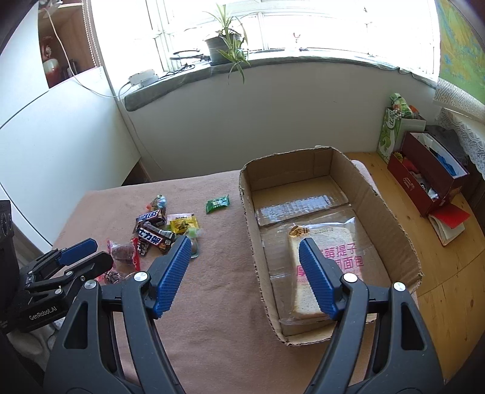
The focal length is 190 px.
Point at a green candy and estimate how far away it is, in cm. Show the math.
Location: (223, 201)
Edges: (205, 208), (229, 199)
Apparent size = √((229 − 205)² + (208 − 199)²) = 26 px
Real size ≈ 4.4 cm
Distance from the camera = focal length × real size / apparent size = 190 × 4.4 / 26 = 32.2 cm
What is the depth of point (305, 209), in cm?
27.7
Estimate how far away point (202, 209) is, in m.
0.33
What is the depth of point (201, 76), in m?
0.57
